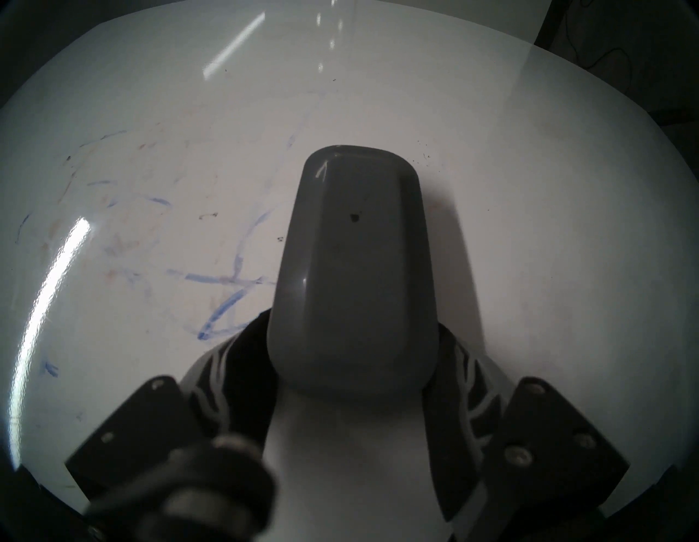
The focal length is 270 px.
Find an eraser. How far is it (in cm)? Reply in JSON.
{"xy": [352, 272], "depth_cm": 9.6}
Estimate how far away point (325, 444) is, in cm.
9.0
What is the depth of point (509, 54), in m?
0.355
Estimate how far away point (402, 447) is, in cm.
9.2
